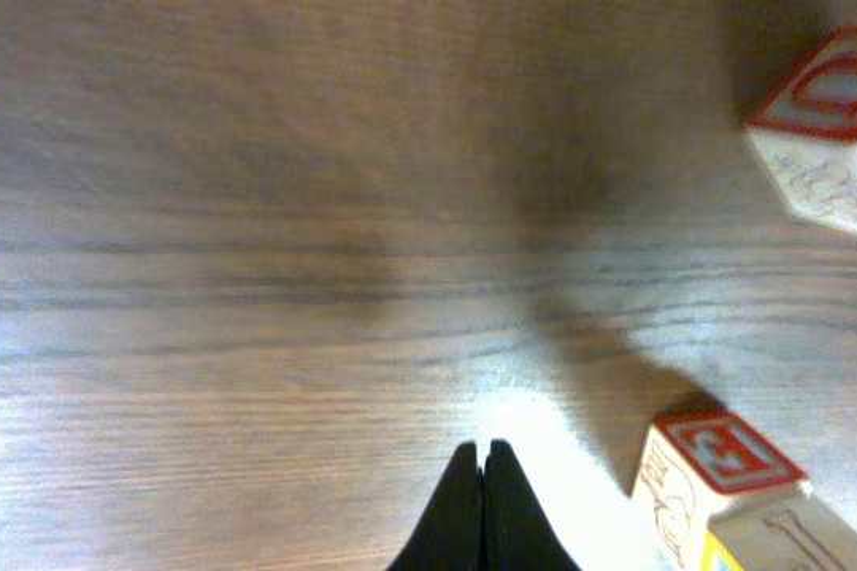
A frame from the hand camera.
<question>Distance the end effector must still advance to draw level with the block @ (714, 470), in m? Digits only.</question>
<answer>0.027</answer>
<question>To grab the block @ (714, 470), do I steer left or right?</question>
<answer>right</answer>
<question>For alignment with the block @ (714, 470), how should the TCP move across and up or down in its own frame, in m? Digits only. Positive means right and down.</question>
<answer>(0.059, 0.028)</answer>
